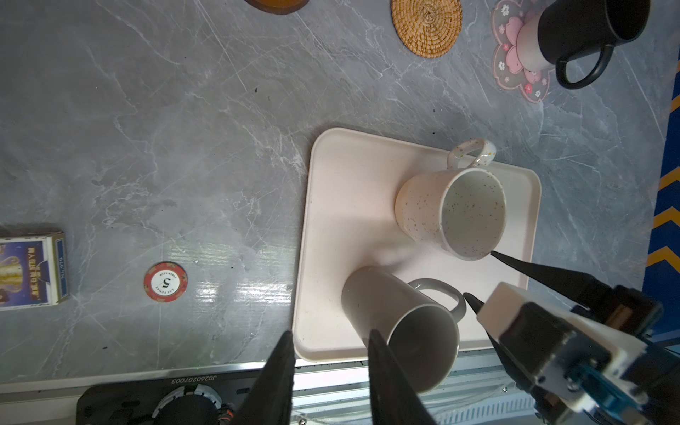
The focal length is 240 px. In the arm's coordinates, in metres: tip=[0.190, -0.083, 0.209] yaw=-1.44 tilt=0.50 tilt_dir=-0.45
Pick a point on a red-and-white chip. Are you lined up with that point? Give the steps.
Red-and-white chip: pixel (166, 281)
Where the gripper would land: (280, 244)
Error right in the picture ≈ -0.119 m
Error up in the picture ≈ -0.030 m
Picture right, in the arm's axes = (cos(yaw), sin(yaw)) = (cos(-1.44), sin(-1.44)) = (0.130, -0.991)
Picture up, in the arm's axes = (-sin(yaw), cos(yaw)) = (0.991, 0.130)
Move = error right * picture right + error up * picture up = -0.119 * (0.130, -0.991) + (-0.030) * (0.991, 0.130) = (-0.045, 0.114) m
Target = tip + move = (0.190, -0.083) + (-0.045, 0.114) = (0.145, 0.031) m
Distance to move = sqrt((-0.045)^2 + 0.114^2) = 0.123 m
Lined up (within 0.02 m)? 0.123 >= 0.02, so no
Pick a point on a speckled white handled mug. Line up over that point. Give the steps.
Speckled white handled mug: pixel (440, 219)
Where the gripper would land: (280, 244)
Error right in the picture ≈ 0.145 m
Error up in the picture ≈ 0.033 m
Picture right, in the arm's axes = (cos(yaw), sin(yaw)) = (cos(-1.44), sin(-1.44)) = (0.130, -0.991)
Picture up, in the arm's axes = (-sin(yaw), cos(yaw)) = (0.991, 0.130)
Move = error right * picture right + error up * picture up = 0.145 * (0.130, -0.991) + 0.033 * (0.991, 0.130) = (0.052, -0.139) m
Target = tip + move = (0.190, -0.083) + (0.052, -0.139) = (0.242, -0.222) m
Distance to move = sqrt(0.052^2 + (-0.139)^2) = 0.148 m
Already lined up (within 0.02 m)? 0.148 >= 0.02, so no
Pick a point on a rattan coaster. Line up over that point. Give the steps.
Rattan coaster: pixel (428, 21)
Where the gripper would land: (280, 244)
Error right in the picture ≈ 0.194 m
Error up in the picture ≈ 0.271 m
Picture right, in the arm's axes = (cos(yaw), sin(yaw)) = (cos(-1.44), sin(-1.44)) = (0.130, -0.991)
Picture up, in the arm's axes = (-sin(yaw), cos(yaw)) = (0.991, 0.130)
Move = error right * picture right + error up * picture up = 0.194 * (0.130, -0.991) + 0.271 * (0.991, 0.130) = (0.294, -0.157) m
Target = tip + move = (0.190, -0.083) + (0.294, -0.157) = (0.484, -0.240) m
Distance to move = sqrt(0.294^2 + (-0.157)^2) = 0.333 m
Already lined up (within 0.02 m)? 0.333 >= 0.02, so no
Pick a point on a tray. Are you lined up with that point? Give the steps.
Tray: pixel (362, 165)
Where the gripper would land: (280, 244)
Error right in the picture ≈ 0.103 m
Error up in the picture ≈ 0.090 m
Picture right, in the arm's axes = (cos(yaw), sin(yaw)) = (cos(-1.44), sin(-1.44)) = (0.130, -0.991)
Picture up, in the arm's axes = (-sin(yaw), cos(yaw)) = (0.991, 0.130)
Move = error right * picture right + error up * picture up = 0.103 * (0.130, -0.991) + 0.090 * (0.991, 0.130) = (0.103, -0.090) m
Target = tip + move = (0.190, -0.083) + (0.103, -0.090) = (0.293, -0.173) m
Distance to move = sqrt(0.103^2 + (-0.090)^2) = 0.137 m
Lined up (within 0.02 m)? 0.137 >= 0.02, so no
